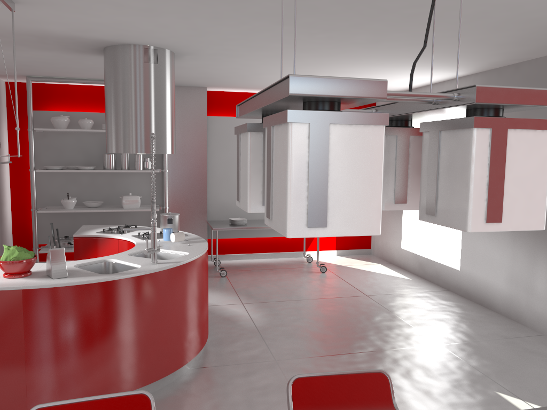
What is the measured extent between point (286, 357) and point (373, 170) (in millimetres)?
3649

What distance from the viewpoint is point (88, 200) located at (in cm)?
657

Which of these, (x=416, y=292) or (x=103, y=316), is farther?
(x=416, y=292)

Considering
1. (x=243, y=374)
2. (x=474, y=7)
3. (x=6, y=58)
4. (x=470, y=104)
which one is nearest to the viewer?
(x=470, y=104)

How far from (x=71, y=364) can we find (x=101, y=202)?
3734mm

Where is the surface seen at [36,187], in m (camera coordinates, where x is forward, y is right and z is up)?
(6.39, -3.20, 0.23)

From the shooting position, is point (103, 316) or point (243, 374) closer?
point (103, 316)

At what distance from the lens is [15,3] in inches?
120

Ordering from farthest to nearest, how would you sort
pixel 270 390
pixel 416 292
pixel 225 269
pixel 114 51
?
1. pixel 225 269
2. pixel 416 292
3. pixel 114 51
4. pixel 270 390

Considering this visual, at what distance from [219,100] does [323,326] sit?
3984 millimetres

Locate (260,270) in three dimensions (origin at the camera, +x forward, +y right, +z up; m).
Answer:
(6.81, -0.18, -0.94)

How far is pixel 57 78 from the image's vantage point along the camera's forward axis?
600 centimetres

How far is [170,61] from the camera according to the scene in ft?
14.3

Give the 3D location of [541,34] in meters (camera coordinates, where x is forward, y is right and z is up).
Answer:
(3.65, 2.07, 1.31)

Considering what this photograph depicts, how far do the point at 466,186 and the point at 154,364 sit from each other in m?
3.12

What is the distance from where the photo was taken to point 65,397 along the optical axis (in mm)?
2890

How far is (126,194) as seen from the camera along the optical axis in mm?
6682

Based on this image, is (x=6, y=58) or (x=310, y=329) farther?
(x=6, y=58)

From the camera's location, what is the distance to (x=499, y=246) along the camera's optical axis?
16.5ft

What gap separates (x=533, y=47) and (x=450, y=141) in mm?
4290

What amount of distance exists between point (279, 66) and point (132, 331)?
10.5ft

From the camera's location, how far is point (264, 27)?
3.54 meters

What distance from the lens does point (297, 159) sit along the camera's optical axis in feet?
1.47
